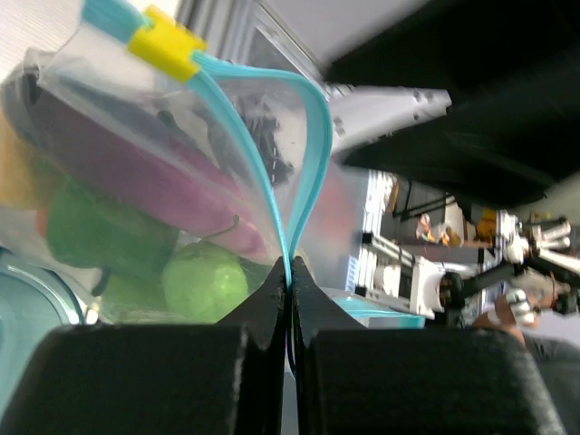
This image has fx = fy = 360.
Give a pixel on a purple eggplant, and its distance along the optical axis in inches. <154, 181>, 7.0 in
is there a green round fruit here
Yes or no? Yes
